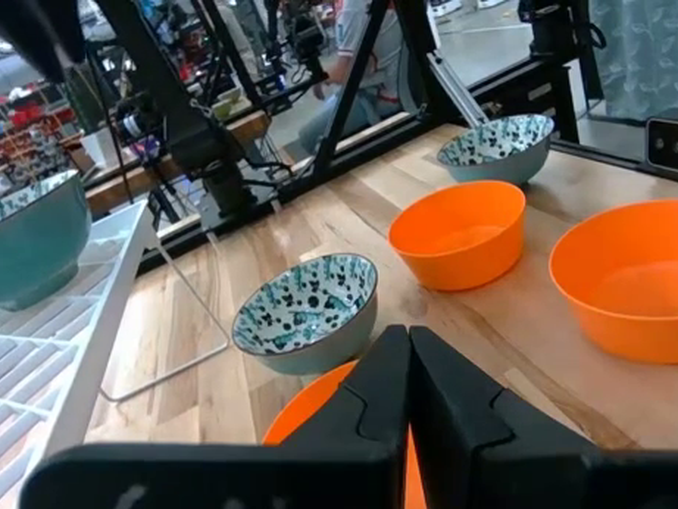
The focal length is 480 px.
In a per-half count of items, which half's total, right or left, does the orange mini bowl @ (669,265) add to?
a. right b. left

a

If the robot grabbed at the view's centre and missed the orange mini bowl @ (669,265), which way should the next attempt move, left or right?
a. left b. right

b

